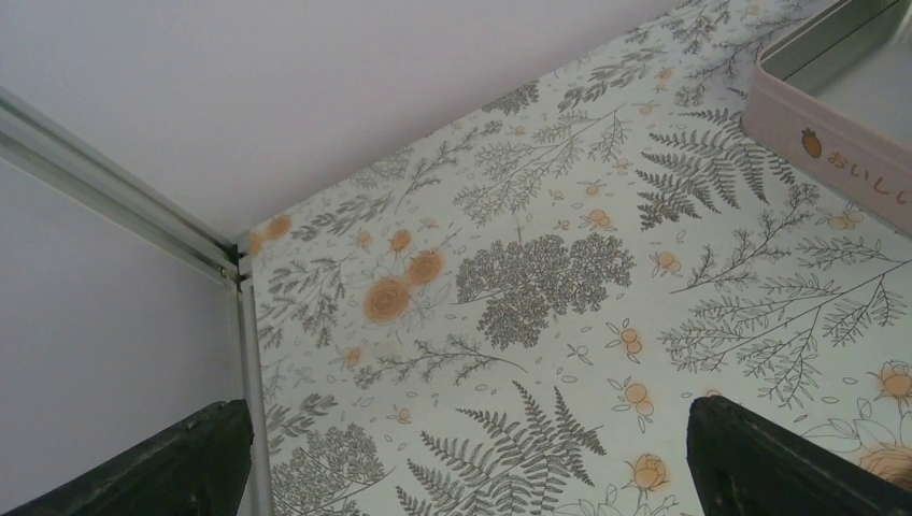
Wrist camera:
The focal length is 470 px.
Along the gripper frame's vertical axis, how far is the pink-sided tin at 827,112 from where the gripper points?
The gripper should go 34 millimeters up.
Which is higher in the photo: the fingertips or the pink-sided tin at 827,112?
In the photo, the pink-sided tin at 827,112 appears higher than the fingertips.
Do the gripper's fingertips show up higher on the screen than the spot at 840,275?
No.
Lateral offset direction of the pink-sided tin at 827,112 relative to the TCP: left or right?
Right!
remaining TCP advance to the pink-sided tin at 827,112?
The pink-sided tin at 827,112: 213 millimeters.
